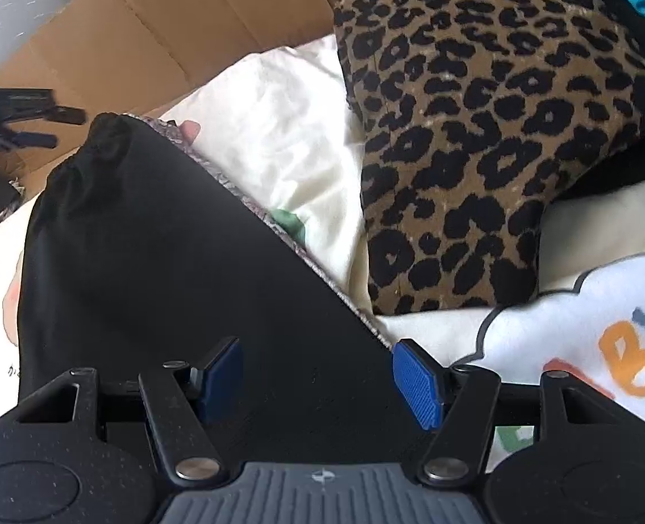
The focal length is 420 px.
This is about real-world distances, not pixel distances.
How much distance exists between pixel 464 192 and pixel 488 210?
0.66 inches

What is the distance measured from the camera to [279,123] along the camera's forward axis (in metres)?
0.365

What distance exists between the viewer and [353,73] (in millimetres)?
259

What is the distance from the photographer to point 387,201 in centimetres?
22.9

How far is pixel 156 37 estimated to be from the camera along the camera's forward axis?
463 millimetres

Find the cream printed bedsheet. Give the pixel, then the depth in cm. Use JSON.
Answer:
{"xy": [274, 128], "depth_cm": 36.5}

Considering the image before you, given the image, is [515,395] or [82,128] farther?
[82,128]

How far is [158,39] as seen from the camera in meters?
0.466

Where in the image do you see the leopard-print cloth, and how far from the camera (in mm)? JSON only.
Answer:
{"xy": [490, 100], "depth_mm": 204}

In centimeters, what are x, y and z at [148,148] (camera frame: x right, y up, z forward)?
(-17.9, 11.5, 39.9)

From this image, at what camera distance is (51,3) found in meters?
0.462

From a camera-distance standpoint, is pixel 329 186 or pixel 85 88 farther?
pixel 85 88

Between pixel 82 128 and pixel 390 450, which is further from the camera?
pixel 82 128

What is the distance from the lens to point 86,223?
0.405 metres

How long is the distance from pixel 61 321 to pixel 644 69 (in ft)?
1.624

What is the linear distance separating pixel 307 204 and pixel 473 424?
0.771 ft

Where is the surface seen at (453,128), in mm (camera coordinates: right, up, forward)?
(71, 71, 213)

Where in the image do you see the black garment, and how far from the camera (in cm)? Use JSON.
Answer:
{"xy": [160, 270], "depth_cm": 32.0}

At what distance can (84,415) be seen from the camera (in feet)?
0.213

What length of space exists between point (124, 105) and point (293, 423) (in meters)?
0.566
